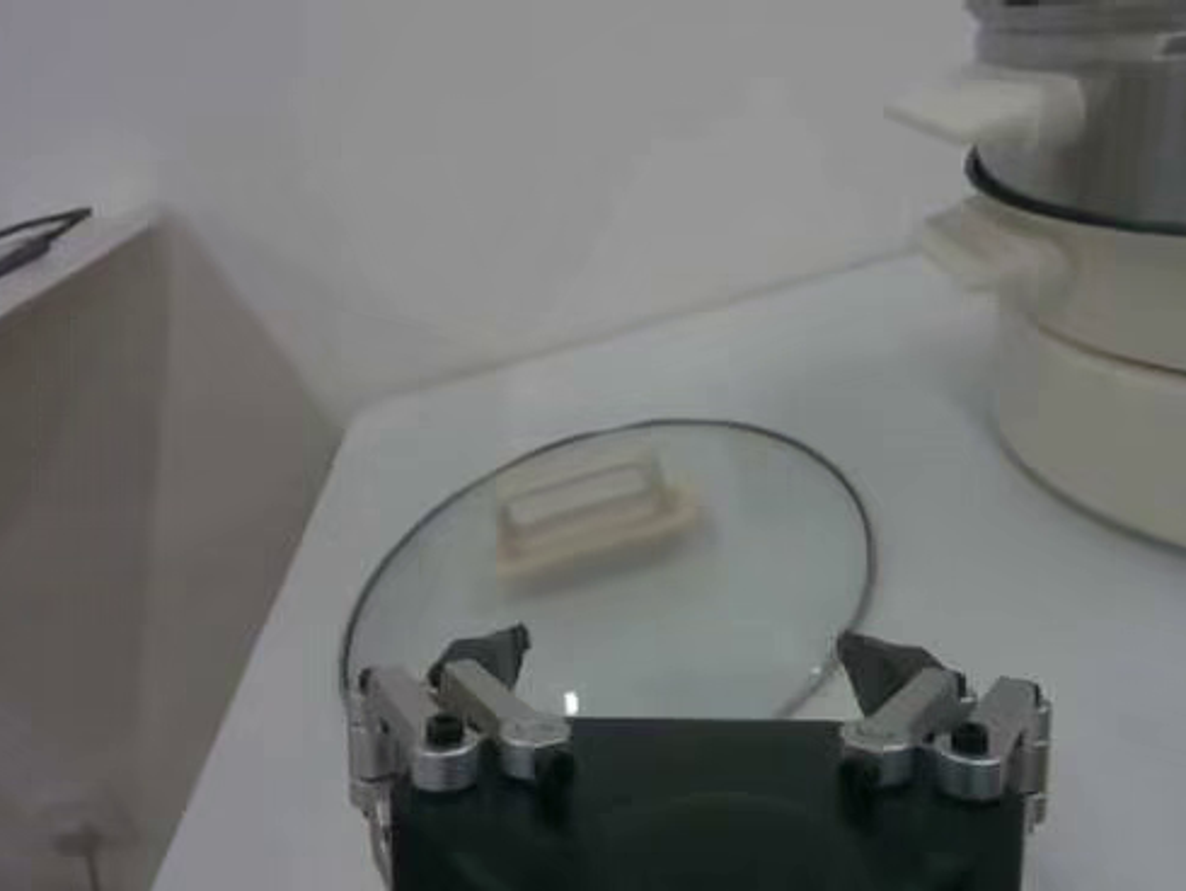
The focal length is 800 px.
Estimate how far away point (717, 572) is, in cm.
40.8
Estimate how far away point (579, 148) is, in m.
0.62
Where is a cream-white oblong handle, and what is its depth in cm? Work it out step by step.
Location: (993, 102)
Opposite edges: (891, 105), (1085, 105)
Size in pixels = 1085 - 891 = 194 px
Physical size ~ 7.7 cm
Distance = focal length * physical size / size in pixels = 800 * 7.7 / 194 = 31.8 cm
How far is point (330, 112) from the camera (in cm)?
58.9
